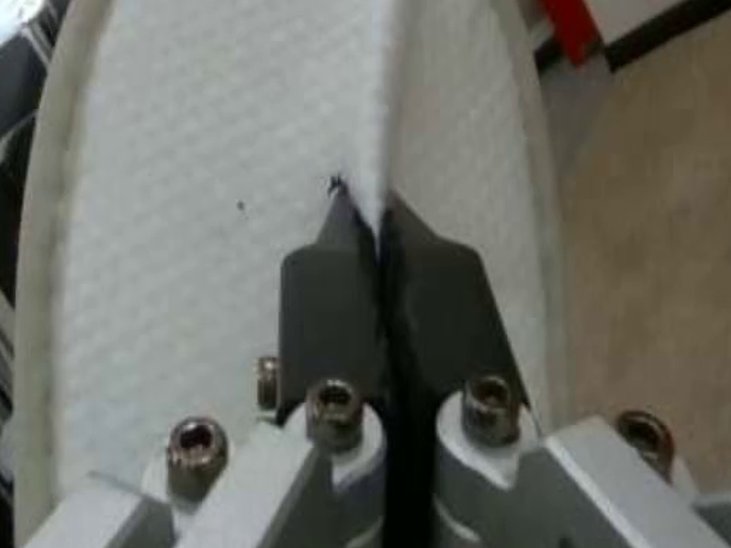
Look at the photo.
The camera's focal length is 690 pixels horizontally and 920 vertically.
From where the picture was taken, the spot at (x=709, y=6) is about 142.3 centimetres away.
When the spot at (x=683, y=202) and the spot at (x=284, y=91) are compared by distance to the camera, the closer is the spot at (x=284, y=91).
The distance from the camera to the spot at (x=332, y=237) is 12.3 centimetres.
A straight line from the spot at (x=82, y=26) to the spot at (x=385, y=6) would be 6.2 centimetres long.
